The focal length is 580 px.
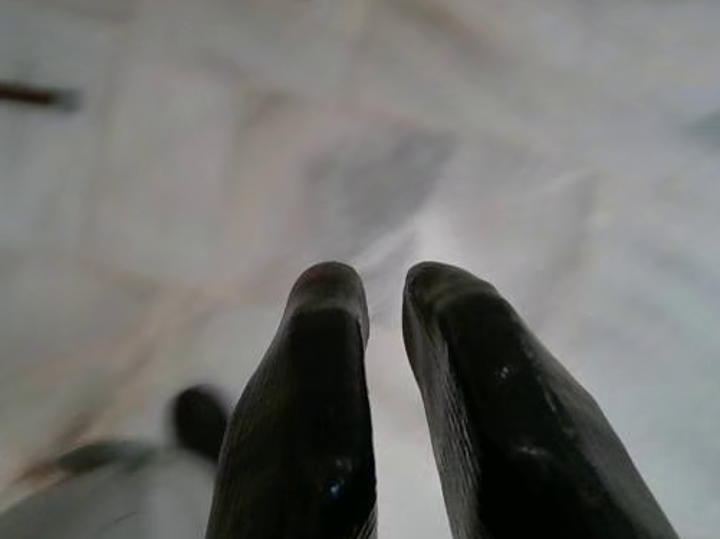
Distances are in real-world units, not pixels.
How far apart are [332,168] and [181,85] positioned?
0.762 feet

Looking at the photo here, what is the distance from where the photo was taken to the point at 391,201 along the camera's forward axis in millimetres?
654

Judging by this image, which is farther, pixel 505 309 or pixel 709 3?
pixel 709 3

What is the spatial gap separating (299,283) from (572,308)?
0.63 metres

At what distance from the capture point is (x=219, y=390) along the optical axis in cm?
59.1

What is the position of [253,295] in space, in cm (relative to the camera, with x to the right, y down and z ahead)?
(-11.3, 2.7, 61.1)

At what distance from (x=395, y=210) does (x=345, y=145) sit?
3.81 inches

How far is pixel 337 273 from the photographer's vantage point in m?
0.09

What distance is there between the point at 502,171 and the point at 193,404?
43.5 centimetres

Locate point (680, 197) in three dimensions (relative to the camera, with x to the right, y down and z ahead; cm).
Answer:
(40.5, -9.2, 76.0)

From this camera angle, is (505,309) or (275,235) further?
(275,235)

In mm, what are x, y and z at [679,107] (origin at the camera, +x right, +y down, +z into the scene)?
(423, -216, 790)

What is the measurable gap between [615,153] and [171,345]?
23.16 inches

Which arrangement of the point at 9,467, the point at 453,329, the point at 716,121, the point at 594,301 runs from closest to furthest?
the point at 453,329 < the point at 9,467 < the point at 594,301 < the point at 716,121

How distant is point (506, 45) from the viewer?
751mm

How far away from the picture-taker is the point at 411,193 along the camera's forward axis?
66.1 cm

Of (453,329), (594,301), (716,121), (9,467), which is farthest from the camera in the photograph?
(716,121)

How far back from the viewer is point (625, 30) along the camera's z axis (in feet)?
2.60

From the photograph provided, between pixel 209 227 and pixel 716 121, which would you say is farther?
pixel 716 121

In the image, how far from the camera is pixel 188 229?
0.63 metres

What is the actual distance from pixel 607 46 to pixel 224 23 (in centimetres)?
50.8

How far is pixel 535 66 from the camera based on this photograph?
75.4 centimetres

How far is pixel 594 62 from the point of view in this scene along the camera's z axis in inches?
30.54
